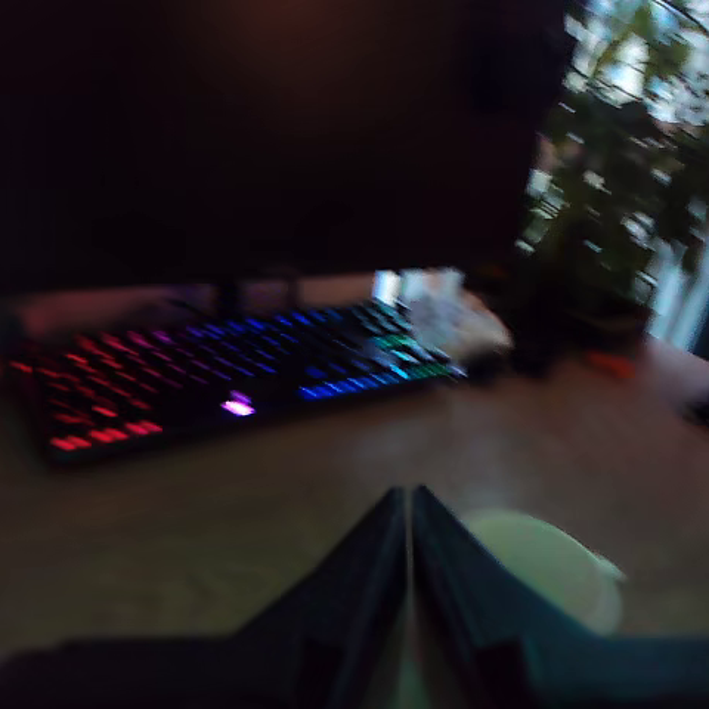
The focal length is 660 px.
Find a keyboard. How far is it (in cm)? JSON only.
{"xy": [104, 395], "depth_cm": 47.9}
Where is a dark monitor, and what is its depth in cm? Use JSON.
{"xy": [101, 141], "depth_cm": 42.9}
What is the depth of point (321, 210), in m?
0.540
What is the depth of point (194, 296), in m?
0.661
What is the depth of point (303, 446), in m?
0.524
